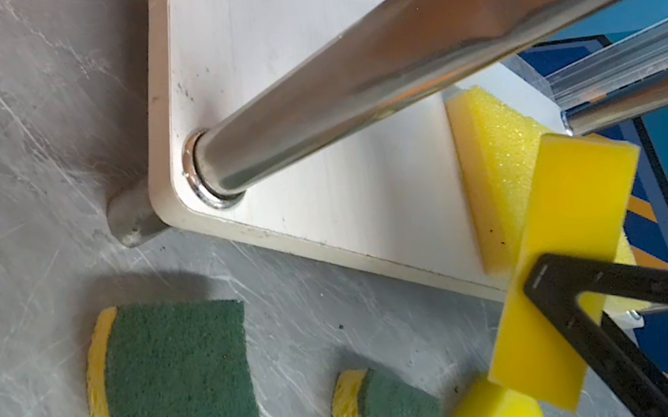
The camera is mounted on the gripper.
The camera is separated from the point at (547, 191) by 20.6 centimeters.
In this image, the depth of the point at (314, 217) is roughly 23.8 centimeters.
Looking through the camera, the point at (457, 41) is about 13.9 centimeters away.
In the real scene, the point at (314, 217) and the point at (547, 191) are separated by 8.5 centimeters, point to point.
